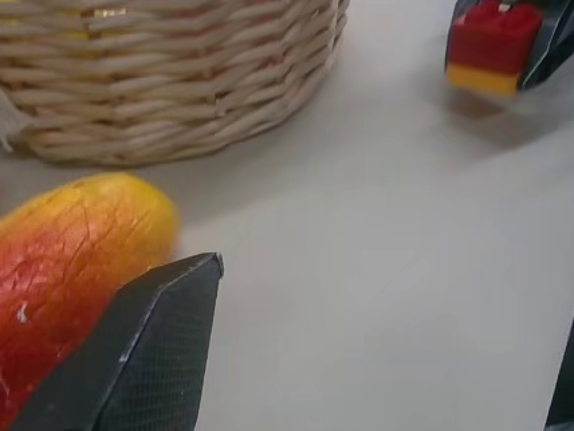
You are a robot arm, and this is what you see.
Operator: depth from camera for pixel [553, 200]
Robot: It's 8.4 inches away.
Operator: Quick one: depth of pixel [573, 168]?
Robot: Estimated at 9.0 inches.
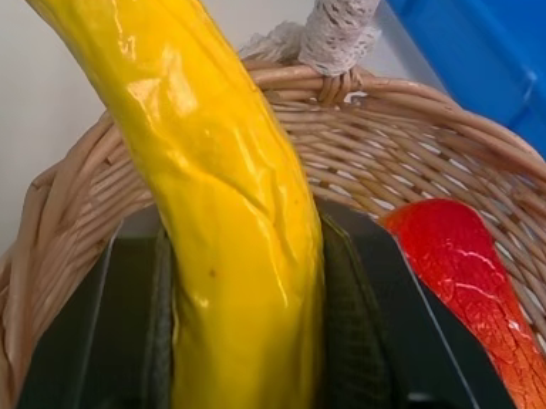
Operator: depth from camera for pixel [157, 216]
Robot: It's 3.1 inches away.
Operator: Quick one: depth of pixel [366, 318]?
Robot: Estimated at 2.5 inches.
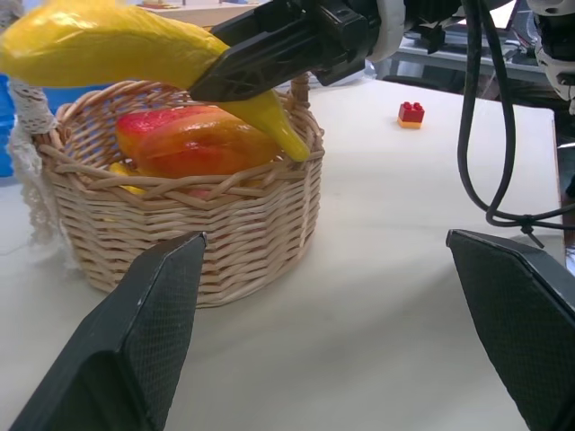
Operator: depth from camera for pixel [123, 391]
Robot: It's 2.3 inches away.
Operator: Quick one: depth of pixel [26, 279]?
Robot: Estimated at 10.4 inches.
